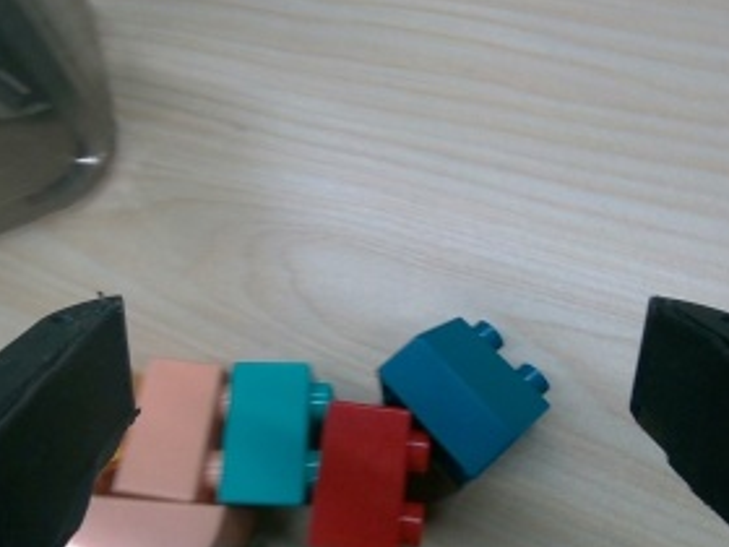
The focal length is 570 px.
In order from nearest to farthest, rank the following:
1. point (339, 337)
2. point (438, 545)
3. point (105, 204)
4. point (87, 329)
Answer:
point (87, 329)
point (438, 545)
point (339, 337)
point (105, 204)

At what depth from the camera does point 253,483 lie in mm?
123

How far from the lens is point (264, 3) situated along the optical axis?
0.758ft

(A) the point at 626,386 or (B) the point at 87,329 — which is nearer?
(B) the point at 87,329

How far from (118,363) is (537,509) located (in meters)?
0.113

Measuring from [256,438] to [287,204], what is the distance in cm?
8.7

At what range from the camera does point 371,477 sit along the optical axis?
0.122m

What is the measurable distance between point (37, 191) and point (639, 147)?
207 mm

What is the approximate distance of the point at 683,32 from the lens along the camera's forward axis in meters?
0.208

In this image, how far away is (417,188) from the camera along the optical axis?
18.8 centimetres

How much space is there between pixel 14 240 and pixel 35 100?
0.170ft

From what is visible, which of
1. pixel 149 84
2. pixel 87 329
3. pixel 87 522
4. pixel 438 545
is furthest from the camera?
pixel 149 84

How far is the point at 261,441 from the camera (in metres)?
0.126

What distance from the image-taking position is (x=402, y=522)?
4.71 inches

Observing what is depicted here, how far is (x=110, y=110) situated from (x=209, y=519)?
15.6 cm

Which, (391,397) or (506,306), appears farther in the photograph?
(506,306)

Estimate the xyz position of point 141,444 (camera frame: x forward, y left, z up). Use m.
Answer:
(0.128, 0.052, -0.040)

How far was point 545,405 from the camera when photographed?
0.139 m

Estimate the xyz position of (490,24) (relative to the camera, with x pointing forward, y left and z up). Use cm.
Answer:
(21.6, -4.7, 9.3)

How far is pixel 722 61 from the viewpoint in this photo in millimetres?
201

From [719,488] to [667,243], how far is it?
112mm

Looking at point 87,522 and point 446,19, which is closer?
point 87,522

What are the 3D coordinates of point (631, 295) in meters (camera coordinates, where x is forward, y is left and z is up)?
(0.168, -0.077, -0.006)
